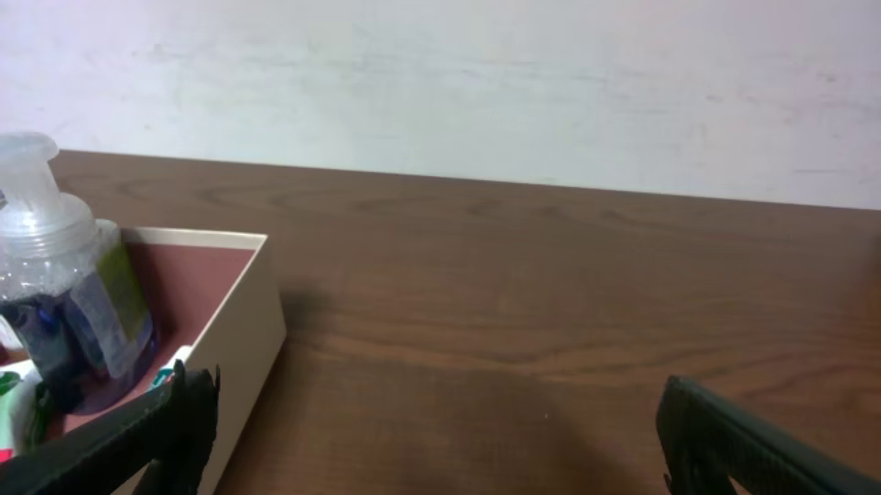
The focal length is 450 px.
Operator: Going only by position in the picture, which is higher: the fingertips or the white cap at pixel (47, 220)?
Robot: The white cap at pixel (47, 220).
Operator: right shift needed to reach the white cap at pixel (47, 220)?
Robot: No.
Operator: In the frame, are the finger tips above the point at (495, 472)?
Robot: Yes.
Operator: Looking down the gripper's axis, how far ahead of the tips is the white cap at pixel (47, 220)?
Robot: 149 millimeters.
